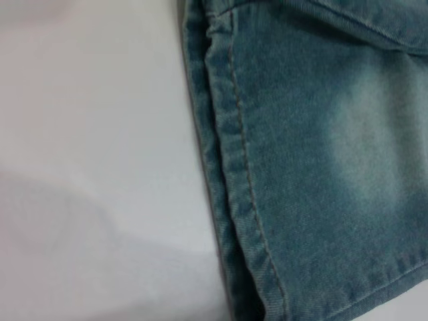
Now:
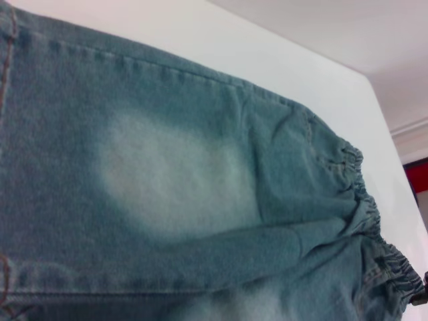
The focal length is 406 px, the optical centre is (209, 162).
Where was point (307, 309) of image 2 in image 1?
out of view
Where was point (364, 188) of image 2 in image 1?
out of view
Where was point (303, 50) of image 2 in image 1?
out of view
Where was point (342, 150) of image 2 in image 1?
out of view
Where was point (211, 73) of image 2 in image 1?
out of view
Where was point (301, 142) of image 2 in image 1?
out of view
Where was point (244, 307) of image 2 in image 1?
[410, 86]
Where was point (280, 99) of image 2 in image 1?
out of view
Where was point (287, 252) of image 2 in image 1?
out of view
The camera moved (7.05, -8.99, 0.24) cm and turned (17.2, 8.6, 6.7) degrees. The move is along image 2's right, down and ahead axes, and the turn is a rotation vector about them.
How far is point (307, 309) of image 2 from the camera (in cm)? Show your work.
Match in image 1: out of view, so can't triangulate
Estimated depth ≈ 39.3 cm
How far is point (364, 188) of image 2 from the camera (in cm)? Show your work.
Match in image 1: out of view, so can't triangulate
Estimated depth ≈ 55.8 cm
